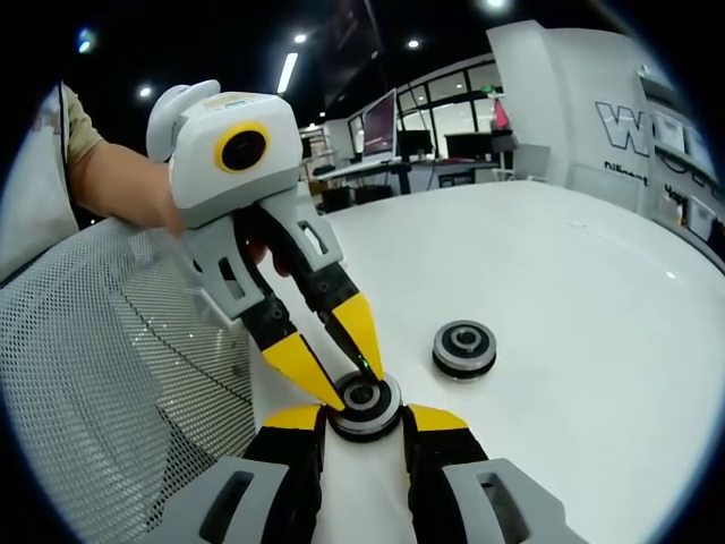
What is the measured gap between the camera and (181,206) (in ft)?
0.24

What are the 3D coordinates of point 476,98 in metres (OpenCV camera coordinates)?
(1.491, -2.557, 2.205)

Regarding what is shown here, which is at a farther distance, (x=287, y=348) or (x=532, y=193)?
(x=532, y=193)

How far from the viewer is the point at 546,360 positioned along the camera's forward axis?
0.423 ft

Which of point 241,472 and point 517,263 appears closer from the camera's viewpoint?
point 241,472

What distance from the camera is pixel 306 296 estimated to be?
0.13 meters

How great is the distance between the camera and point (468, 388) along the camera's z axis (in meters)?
0.13

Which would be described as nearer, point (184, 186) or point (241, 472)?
point (241, 472)

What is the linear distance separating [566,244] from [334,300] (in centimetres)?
36.8

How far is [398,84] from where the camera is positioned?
2791mm

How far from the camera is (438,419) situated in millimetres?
87

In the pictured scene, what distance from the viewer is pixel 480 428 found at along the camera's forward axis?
0.346 ft

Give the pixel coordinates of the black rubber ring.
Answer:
(363, 428)

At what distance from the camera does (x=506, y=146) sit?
1642 mm

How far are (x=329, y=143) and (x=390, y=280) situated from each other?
16.342ft

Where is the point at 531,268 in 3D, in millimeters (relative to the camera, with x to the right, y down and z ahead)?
(195, -23, 232)

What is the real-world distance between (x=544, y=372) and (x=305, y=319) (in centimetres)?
20.7
